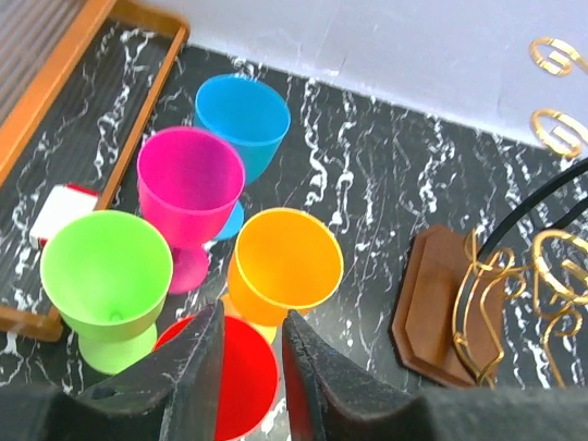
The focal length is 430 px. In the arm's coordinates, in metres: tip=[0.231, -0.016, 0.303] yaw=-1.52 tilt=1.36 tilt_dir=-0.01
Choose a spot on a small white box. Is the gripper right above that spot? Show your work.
Small white box: pixel (70, 201)
Going straight down, the gripper lands at: (174, 422)
Offset right in the image ≈ -0.132 m
Offset up in the image ≈ 0.213 m
Image right, in the arm's axes = (cos(yaw), sin(yaw)) = (cos(-1.52), sin(-1.52)) = (0.051, -0.999)
Image up, in the arm's axes = (-sin(yaw), cos(yaw)) = (0.999, 0.051)
Move = offset right × image right + offset up × image up = -0.132 × (0.051, -0.999) + 0.213 × (0.999, 0.051) = (0.206, 0.143) m
Target = tip + move = (0.231, -0.016) + (0.206, 0.143) = (0.437, 0.127) m
Distance to move = √(0.206² + 0.143²) = 0.251 m
Lined up (within 0.02 m)? 0.251 ≥ 0.02, so no
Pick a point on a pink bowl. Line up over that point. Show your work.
Pink bowl: pixel (191, 169)
Going straight down, the gripper lands at: (174, 422)
Offset right in the image ≈ -0.016 m (as if seen from straight overhead; perspective puts the point's pixel right of the landing spot)
Offset up in the image ≈ 0.196 m
Image right, in the arm's axes = (cos(yaw), sin(yaw)) = (cos(-1.52), sin(-1.52)) = (0.051, -0.999)
Image up, in the arm's axes = (-sin(yaw), cos(yaw)) = (0.999, 0.051)
Move = offset right × image right + offset up × image up = -0.016 × (0.051, -0.999) + 0.196 × (0.999, 0.051) = (0.195, 0.026) m
Target = tip + move = (0.231, -0.016) + (0.195, 0.026) = (0.426, 0.010) m
Distance to move = √(0.195² + 0.026²) = 0.197 m
Lined up already (within 0.02 m)? 0.197 ≥ 0.02, so no
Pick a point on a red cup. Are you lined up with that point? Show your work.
Red cup: pixel (250, 370)
Going straight down, the gripper lands at: (174, 422)
Offset right in the image ≈ 0.038 m
Offset up in the image ≈ 0.019 m
Image right, in the arm's axes = (cos(yaw), sin(yaw)) = (cos(-1.52), sin(-1.52)) = (0.051, -0.999)
Image up, in the arm's axes = (-sin(yaw), cos(yaw)) = (0.999, 0.051)
Move = offset right × image right + offset up × image up = 0.038 × (0.051, -0.999) + 0.019 × (0.999, 0.051) = (0.021, -0.037) m
Target = tip + move = (0.231, -0.016) + (0.021, -0.037) = (0.252, -0.053) m
Distance to move = √(0.021² + (-0.037)²) = 0.043 m
Lined up (within 0.02 m)? 0.043 ≥ 0.02, so no
